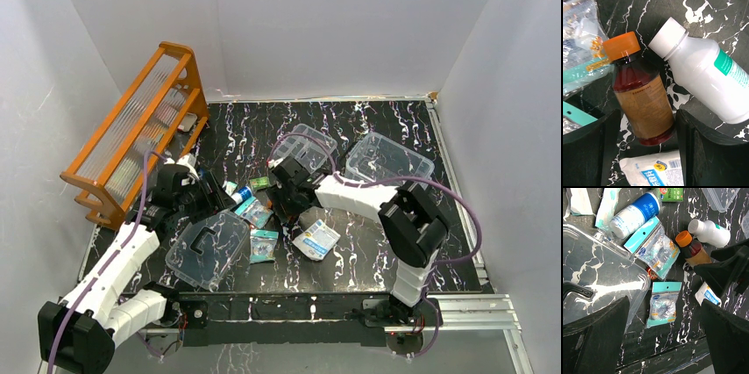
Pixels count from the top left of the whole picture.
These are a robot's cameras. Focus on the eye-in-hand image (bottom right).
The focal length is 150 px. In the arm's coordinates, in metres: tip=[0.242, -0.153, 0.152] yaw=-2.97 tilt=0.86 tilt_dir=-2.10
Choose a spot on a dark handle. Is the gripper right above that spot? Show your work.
Dark handle: pixel (563, 290)
Where the gripper would land: (616, 276)
Error right in the picture: about -0.078 m
Error up in the picture: about -0.004 m
Picture right, in the arm's axes = (cos(yaw), sin(yaw)) = (cos(-2.97), sin(-2.97)) = (-0.985, -0.171)
Picture up, in the arm's axes = (-sin(yaw), cos(yaw)) = (0.171, -0.985)
Move = error right * picture right + error up * picture up = -0.078 * (-0.985, -0.171) + (-0.004) * (0.171, -0.985) = (0.076, 0.017) m
Target = tip + move = (0.242, -0.153) + (0.076, 0.017) = (0.318, -0.136) m
Distance to move = sqrt(0.076^2 + 0.017^2) = 0.078 m
Lined up (within 0.02 m)? 0.078 >= 0.02, so no
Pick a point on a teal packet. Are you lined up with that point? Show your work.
Teal packet: pixel (663, 307)
Where the gripper would land: (616, 276)
Error right in the picture: about 0.084 m
Error up in the picture: about -0.070 m
Picture right, in the arm's axes = (cos(yaw), sin(yaw)) = (cos(-2.97), sin(-2.97)) = (-0.985, -0.171)
Picture up, in the arm's axes = (-sin(yaw), cos(yaw)) = (0.171, -0.985)
Move = error right * picture right + error up * picture up = 0.084 * (-0.985, -0.171) + (-0.070) * (0.171, -0.985) = (-0.095, 0.055) m
Target = tip + move = (0.242, -0.153) + (-0.095, 0.055) = (0.147, -0.098) m
Distance to move = sqrt((-0.095)^2 + 0.055^2) = 0.110 m
Lined up (within 0.02 m)? 0.110 >= 0.02, so no
